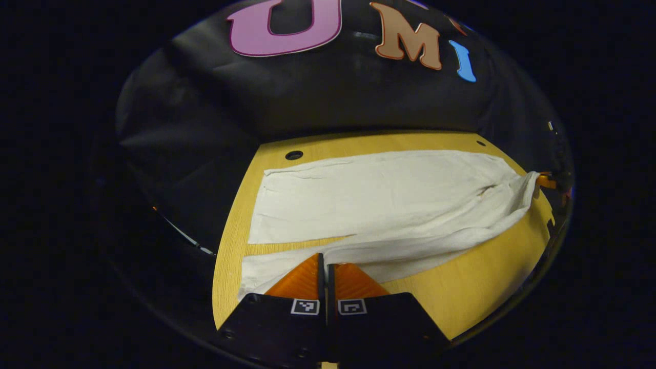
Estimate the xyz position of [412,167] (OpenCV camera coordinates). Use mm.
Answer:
(217, -58, 377)

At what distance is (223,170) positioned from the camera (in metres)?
0.48

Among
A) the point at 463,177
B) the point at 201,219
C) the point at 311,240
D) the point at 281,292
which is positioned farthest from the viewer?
the point at 201,219

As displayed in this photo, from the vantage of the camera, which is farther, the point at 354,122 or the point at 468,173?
the point at 354,122

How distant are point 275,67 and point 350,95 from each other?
238 millimetres

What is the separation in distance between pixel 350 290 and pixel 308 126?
52.3 cm

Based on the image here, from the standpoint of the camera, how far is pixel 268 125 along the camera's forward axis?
1.570ft

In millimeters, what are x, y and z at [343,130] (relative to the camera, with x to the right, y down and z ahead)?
(53, -225, 540)

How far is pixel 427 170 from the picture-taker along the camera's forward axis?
36.5cm

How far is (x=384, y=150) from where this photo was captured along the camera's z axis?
46.3 centimetres

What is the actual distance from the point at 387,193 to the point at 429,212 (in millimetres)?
97

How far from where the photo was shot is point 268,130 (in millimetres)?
495

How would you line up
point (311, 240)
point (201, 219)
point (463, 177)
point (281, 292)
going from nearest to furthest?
point (281, 292), point (311, 240), point (463, 177), point (201, 219)

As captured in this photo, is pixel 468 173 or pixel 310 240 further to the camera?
pixel 468 173

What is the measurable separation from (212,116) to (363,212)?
1.703 feet

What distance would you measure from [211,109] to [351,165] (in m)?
0.46

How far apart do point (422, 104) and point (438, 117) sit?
12.6 centimetres

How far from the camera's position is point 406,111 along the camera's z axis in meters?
0.48

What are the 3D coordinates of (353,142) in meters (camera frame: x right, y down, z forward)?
(0.086, -0.171, 0.518)

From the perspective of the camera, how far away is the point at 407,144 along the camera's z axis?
491 mm

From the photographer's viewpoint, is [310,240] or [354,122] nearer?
[310,240]

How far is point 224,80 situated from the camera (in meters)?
0.29

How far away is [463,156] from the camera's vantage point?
40.9 cm
